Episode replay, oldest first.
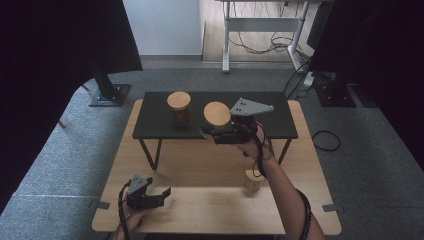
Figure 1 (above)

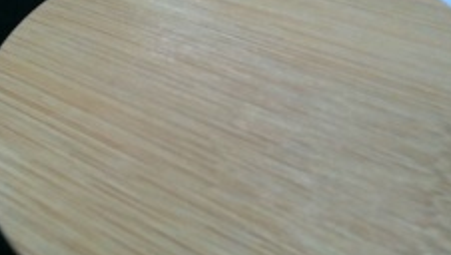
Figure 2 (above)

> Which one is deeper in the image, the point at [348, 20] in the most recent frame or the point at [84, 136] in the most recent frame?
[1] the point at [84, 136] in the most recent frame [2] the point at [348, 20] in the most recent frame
[2]
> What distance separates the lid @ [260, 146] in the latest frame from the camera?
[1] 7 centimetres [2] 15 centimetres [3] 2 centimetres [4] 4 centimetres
[1]
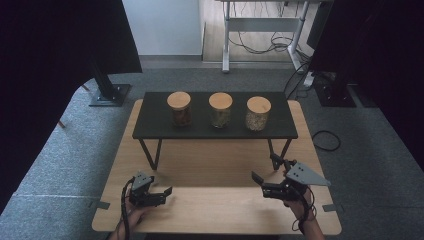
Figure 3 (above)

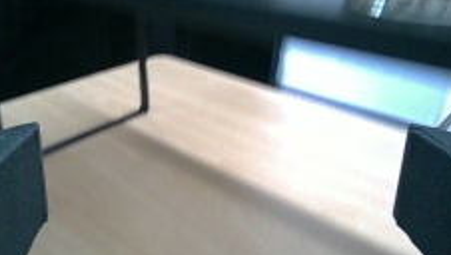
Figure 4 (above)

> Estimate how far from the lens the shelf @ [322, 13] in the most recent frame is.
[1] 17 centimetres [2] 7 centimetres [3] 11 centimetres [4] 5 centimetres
[1]
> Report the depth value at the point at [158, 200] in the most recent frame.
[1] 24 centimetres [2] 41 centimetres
[2]
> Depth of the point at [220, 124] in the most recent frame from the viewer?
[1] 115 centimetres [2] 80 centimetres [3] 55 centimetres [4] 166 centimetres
[3]
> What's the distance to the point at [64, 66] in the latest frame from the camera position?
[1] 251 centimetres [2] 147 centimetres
[2]
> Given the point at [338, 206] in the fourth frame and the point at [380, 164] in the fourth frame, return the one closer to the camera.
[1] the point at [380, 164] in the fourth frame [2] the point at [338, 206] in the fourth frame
[2]
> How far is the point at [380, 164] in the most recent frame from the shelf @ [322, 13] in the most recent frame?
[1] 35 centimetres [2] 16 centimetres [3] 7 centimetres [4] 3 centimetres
[1]
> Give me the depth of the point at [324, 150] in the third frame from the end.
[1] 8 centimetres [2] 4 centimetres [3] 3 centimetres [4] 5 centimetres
[1]
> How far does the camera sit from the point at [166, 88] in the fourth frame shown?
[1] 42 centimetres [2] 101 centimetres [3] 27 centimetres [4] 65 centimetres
[4]
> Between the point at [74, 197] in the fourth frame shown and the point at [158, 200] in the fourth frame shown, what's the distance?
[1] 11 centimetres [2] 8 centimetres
[2]
